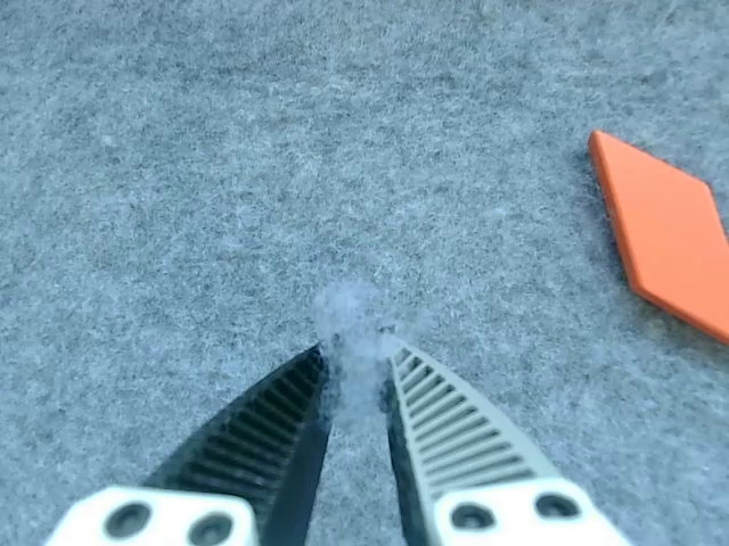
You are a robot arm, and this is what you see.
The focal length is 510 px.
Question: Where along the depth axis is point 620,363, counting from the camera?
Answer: Looking through the camera, point 620,363 is about 14.7 centimeters away.

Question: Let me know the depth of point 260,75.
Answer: In this image, the depth of point 260,75 is roughly 18.7 centimeters.

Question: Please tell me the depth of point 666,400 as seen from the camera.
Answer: From the lens, point 666,400 is about 14.3 centimeters away.

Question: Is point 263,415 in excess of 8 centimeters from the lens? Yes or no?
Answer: yes

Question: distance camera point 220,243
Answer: The camera depth at point 220,243 is 17.9 centimeters.

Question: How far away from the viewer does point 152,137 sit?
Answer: Point 152,137 is at a depth of 19.2 centimeters.

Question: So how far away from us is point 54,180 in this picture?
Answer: By my estimate, point 54,180 is 19.6 centimeters from the camera.

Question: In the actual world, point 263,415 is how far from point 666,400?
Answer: The estimated distance from point 666,400 to point 263,415 is 11.2 centimeters.

